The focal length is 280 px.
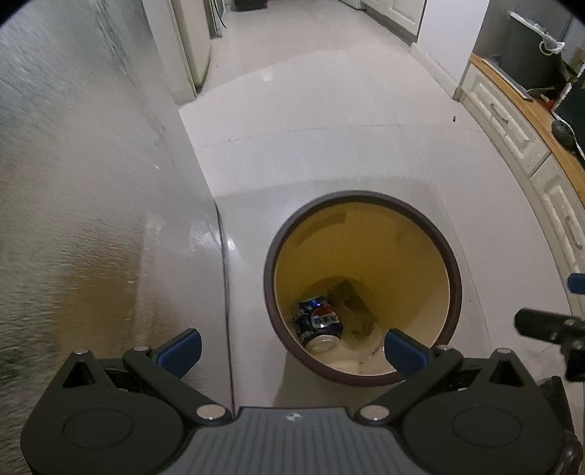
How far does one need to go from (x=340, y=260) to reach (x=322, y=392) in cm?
25.9

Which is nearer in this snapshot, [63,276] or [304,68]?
[63,276]

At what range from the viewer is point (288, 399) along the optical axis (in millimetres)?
467

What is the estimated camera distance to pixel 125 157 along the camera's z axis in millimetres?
201

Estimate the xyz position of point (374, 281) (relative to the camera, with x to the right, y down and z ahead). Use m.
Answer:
(0.157, 0.081, 0.506)

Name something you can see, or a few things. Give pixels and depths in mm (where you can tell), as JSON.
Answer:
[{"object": "silvery foil-covered wall", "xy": [71, 182], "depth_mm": 127}, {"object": "round trash bin", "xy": [362, 197], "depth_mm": 367}, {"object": "crushed blue Pepsi can", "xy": [319, 325], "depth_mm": 487}, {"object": "wooden counter", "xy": [545, 126]}]

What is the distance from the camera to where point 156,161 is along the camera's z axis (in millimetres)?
266

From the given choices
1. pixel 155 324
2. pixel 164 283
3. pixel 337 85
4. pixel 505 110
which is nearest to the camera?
pixel 155 324

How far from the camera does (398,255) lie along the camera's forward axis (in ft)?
1.377

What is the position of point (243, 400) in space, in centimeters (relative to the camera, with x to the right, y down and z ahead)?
(-9.7, 31.5, 46.5)

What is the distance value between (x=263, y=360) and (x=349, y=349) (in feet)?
0.556

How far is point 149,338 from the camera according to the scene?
0.206 metres

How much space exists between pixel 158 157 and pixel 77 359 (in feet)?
0.840

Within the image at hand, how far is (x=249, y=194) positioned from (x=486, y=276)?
64.6cm

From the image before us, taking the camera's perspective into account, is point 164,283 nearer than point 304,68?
Yes

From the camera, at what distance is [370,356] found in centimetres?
49.2

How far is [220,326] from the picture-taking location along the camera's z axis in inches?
18.41

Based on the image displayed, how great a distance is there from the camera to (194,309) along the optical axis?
0.344m
